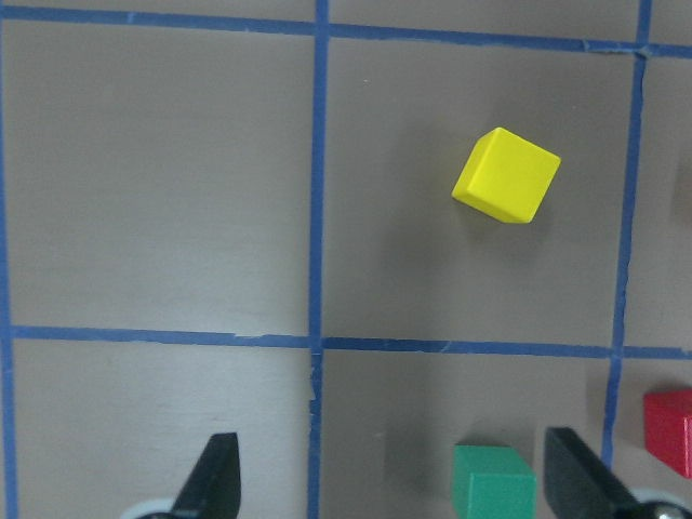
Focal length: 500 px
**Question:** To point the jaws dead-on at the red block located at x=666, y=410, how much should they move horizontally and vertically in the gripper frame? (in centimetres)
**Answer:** Right 22.8 centimetres, down 8.0 centimetres.

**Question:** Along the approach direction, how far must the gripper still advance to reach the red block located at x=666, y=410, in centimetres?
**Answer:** 21.4 centimetres.

